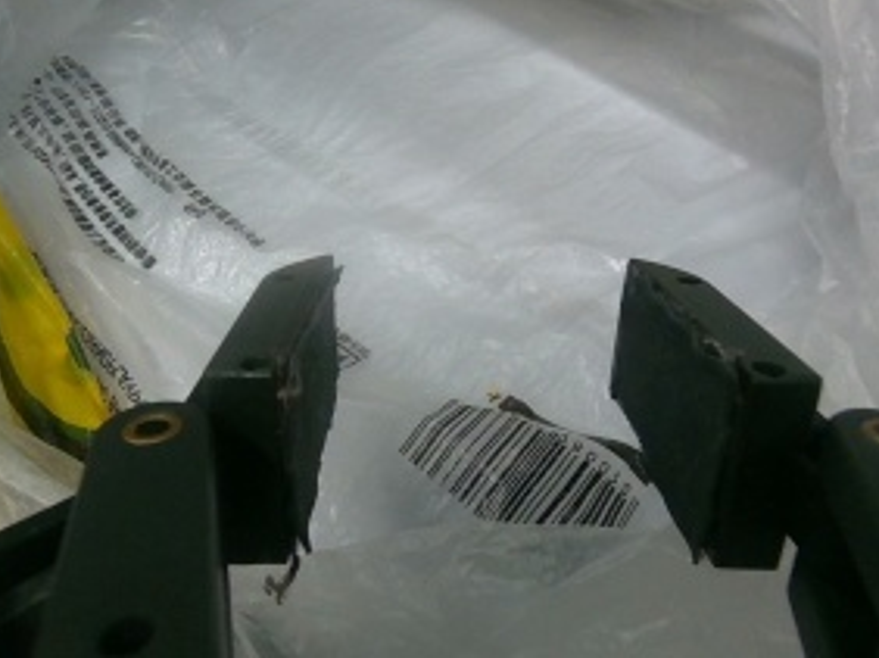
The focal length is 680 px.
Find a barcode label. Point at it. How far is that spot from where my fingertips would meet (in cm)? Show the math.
Where the fingertips would meet: at (464, 322), depth ~ 11.2 cm
Barcode label: at (534, 475), depth ~ 11.4 cm
Forward = object depth - fingertip depth = 11.4 - 11.2 = 0.2 cm
Right of the fingertips ~ 1.2 cm
Down from the fingertips ~ 2.6 cm
Total distance = sqrt(forward**2 + right**2 + down**2) = sqrt(0.2**2 + 1.2**2 + 2.6**2) = 2.9 cm
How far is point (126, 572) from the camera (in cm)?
5.4
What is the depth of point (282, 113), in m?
0.193
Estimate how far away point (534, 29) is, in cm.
21.1
